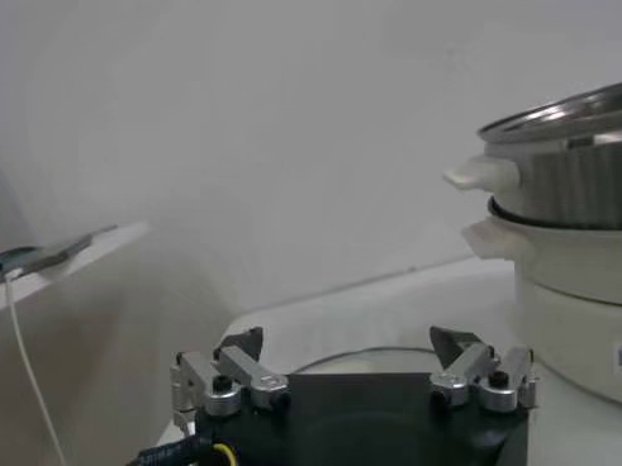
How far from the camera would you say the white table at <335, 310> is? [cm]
63.4
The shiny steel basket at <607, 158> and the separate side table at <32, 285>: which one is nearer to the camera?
shiny steel basket
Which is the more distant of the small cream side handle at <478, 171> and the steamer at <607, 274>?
small cream side handle
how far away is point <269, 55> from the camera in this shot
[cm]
63.9
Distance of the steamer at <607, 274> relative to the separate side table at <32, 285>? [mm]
472
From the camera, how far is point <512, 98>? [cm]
62.2
